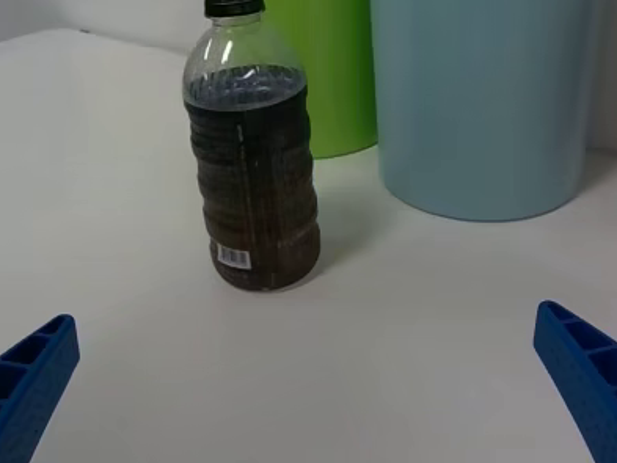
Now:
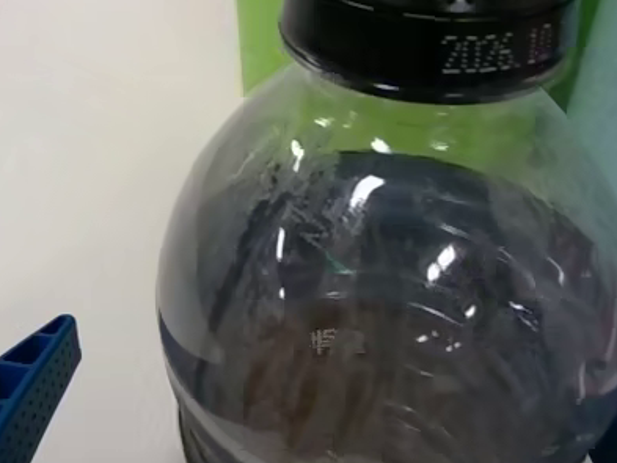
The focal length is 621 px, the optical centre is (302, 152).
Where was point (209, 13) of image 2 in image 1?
hidden
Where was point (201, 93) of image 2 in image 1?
hidden
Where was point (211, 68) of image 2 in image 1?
hidden
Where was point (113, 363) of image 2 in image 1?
[167, 213]
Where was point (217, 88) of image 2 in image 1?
hidden
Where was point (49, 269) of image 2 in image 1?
[133, 187]
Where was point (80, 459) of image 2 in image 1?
[154, 240]
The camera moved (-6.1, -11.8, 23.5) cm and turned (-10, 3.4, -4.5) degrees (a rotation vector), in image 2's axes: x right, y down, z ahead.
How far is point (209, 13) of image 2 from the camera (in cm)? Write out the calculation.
In image 1: hidden, so can't triangulate
Depth ≈ 45.6 cm
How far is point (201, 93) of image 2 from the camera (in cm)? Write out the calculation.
In image 1: hidden, so can't triangulate
Depth ≈ 36.6 cm
